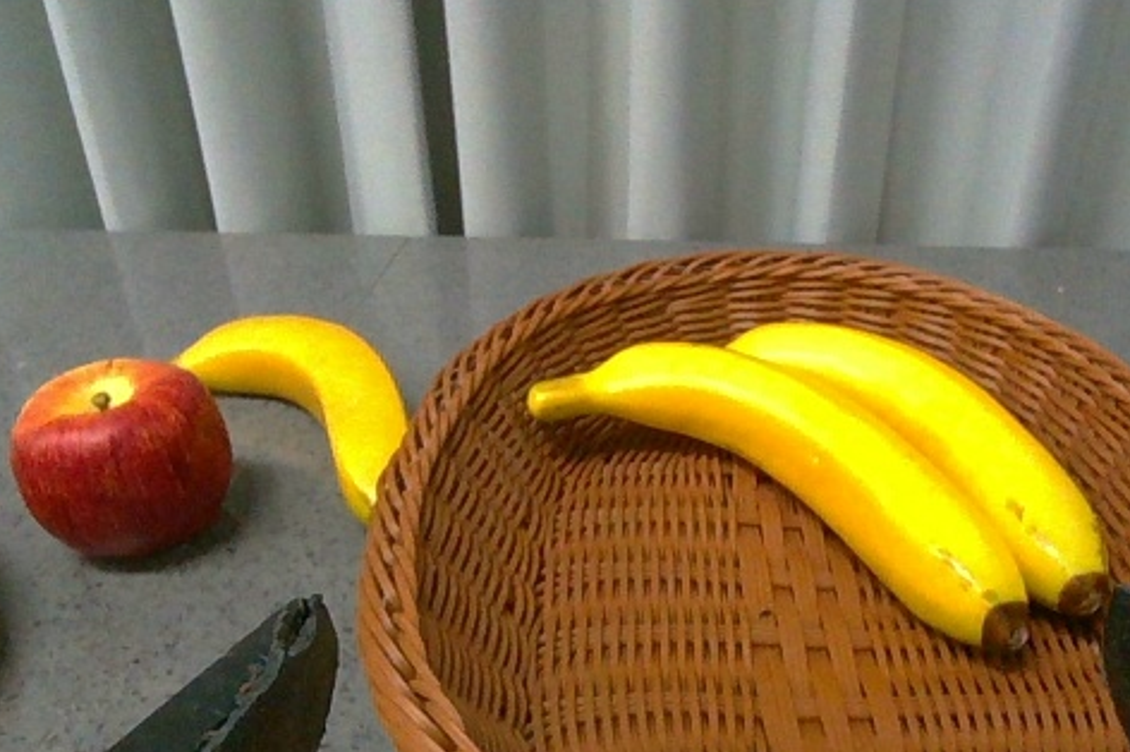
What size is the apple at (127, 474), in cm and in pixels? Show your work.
True size ≈ 7.1 cm
Edges: (91, 365), (153, 551)
Apparent size = √((153 − 91)² + (551 − 365)²) = 196 px
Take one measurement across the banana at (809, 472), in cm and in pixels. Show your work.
True size ≈ 16.9 cm
Edges: (603, 364), (1022, 585)
Apparent size = √((1022 − 603)² + (585 − 364)²) = 474 px
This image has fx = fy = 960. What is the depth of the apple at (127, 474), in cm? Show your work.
Distance = focal length × true size / apparent size = 960 × 7.1 / 196 = 34.8 cm
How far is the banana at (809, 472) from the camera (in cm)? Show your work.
Distance = focal length × true size / apparent size = 960 × 16.9 / 474 = 34.2 cm
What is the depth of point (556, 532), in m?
0.348
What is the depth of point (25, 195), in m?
0.672
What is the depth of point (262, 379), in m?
0.441
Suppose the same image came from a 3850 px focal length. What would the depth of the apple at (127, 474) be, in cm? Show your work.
Distance = focal length × true size / apparent size = 3850 × 7.1 / 196 = 139.5 cm
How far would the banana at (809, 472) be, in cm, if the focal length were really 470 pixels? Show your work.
Distance = focal length × true size / apparent size = 470 × 16.9 / 474 = 16.8 cm
